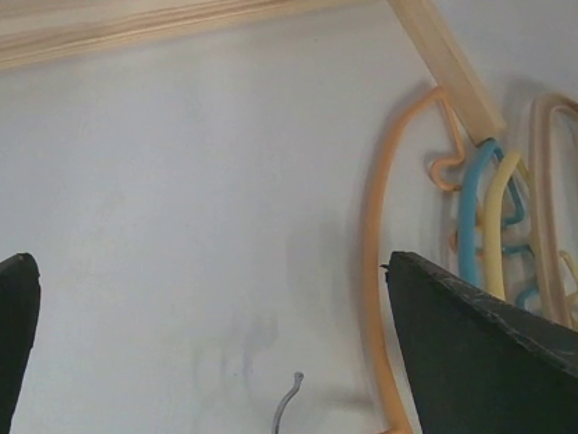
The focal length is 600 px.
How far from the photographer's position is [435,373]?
0.408 feet

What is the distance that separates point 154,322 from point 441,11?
0.346m

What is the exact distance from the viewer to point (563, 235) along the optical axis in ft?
1.478

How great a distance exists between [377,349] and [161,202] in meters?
0.144

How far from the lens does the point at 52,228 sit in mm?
285

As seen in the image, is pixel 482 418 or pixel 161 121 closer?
pixel 482 418

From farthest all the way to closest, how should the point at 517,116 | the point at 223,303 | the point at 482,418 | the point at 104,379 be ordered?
the point at 517,116 → the point at 223,303 → the point at 104,379 → the point at 482,418

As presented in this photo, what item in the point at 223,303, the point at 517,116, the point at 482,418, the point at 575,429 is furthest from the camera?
the point at 517,116

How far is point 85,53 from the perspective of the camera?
0.327 m

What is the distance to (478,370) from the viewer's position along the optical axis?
0.104 meters

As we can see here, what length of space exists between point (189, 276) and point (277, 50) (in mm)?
170

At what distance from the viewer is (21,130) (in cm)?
29.5

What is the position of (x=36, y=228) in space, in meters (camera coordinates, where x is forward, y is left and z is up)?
(0.282, 0.124, -0.006)

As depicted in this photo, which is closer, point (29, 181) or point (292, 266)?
point (29, 181)

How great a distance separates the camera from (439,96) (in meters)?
0.443

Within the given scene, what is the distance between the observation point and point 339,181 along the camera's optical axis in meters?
0.378

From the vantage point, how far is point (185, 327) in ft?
0.983

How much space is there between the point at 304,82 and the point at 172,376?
0.684 feet

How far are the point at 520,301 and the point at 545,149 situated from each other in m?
0.115

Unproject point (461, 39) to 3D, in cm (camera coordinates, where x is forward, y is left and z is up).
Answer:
(48.6, -13.5, 14.1)

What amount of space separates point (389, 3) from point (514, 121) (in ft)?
0.432

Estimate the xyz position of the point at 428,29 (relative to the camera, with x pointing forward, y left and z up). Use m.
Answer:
(0.450, -0.102, 0.139)

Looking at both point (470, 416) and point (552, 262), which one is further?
point (552, 262)
